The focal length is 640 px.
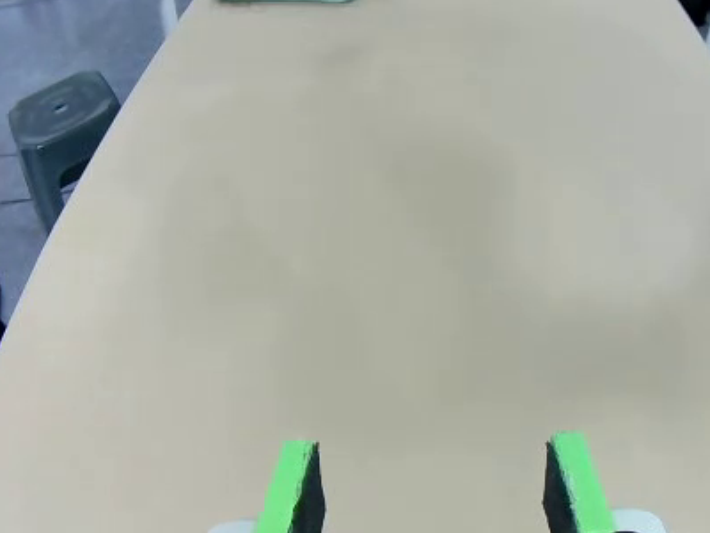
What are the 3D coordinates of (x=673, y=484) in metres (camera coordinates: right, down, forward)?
(0.173, 0.119, 0.309)

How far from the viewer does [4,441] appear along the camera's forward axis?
0.347m

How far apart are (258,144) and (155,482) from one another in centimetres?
28.6

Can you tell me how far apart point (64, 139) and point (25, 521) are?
4.009ft

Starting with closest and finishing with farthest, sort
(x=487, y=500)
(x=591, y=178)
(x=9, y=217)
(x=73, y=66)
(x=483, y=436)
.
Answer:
(x=487, y=500), (x=483, y=436), (x=591, y=178), (x=9, y=217), (x=73, y=66)

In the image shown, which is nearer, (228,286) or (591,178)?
(228,286)

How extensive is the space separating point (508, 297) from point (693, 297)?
0.131 m

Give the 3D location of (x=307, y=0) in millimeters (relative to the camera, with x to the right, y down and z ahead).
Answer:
(-59, -301, 692)

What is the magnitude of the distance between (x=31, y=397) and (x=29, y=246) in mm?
1559

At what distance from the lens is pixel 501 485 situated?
0.319 metres

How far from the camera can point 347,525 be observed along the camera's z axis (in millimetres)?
310

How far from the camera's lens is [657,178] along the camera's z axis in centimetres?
47.6

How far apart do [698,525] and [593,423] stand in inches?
3.31

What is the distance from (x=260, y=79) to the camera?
1.917ft

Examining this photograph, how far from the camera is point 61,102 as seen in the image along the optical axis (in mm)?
1432

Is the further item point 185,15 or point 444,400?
point 185,15

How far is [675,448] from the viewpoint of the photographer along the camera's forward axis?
0.323m

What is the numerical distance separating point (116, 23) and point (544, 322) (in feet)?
8.910

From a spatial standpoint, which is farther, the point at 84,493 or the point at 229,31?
the point at 229,31

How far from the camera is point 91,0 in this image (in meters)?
2.780

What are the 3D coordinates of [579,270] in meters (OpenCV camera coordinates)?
(0.150, 0.002, 0.414)

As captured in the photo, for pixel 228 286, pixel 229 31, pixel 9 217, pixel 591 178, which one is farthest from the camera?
pixel 9 217

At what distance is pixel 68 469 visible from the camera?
33.4 centimetres
